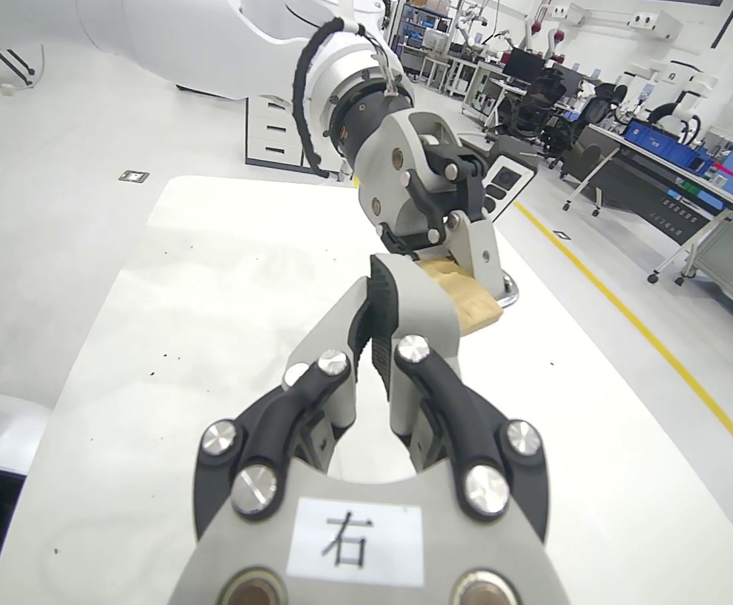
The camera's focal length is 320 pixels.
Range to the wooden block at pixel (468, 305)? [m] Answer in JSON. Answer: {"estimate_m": 0.144}
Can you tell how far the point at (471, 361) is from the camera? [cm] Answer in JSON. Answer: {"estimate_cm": 36.4}
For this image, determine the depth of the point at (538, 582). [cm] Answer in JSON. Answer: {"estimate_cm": 4.9}
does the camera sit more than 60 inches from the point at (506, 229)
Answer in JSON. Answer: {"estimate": true}
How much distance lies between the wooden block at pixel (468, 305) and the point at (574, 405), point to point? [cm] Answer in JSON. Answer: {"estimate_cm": 29.5}
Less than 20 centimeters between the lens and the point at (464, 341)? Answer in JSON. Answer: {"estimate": false}
